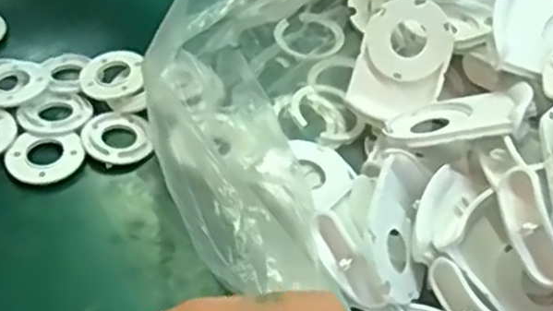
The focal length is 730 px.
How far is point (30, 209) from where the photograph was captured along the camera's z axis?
1.418 feet

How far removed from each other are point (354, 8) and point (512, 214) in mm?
258

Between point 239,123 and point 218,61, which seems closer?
point 239,123

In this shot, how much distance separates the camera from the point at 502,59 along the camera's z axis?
0.406 metres

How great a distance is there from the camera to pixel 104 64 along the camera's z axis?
49.4 centimetres

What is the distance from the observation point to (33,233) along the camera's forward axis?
0.423m

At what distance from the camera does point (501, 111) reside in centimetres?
39.1

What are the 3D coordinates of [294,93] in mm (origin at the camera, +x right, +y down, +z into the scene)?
(12, -42, 489)

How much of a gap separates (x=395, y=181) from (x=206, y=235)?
0.369 ft

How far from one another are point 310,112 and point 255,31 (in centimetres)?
9.4

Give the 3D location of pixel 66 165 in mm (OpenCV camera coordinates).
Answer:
(-126, 6, 443)

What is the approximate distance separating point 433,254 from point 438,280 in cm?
1.3

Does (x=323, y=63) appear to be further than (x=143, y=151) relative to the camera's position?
Yes

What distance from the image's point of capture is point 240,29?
1.674ft

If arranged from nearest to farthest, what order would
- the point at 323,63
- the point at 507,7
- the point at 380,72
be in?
the point at 507,7
the point at 380,72
the point at 323,63

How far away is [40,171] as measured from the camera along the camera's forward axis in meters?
0.439

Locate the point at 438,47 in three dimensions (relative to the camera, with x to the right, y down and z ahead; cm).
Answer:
(10.1, -6.7, 44.7)

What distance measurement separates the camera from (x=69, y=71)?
1.657 feet

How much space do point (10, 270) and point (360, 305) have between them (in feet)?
0.646

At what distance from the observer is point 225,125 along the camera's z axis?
45.1 centimetres

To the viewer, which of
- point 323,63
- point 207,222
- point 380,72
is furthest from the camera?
point 323,63

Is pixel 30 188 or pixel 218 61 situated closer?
pixel 30 188
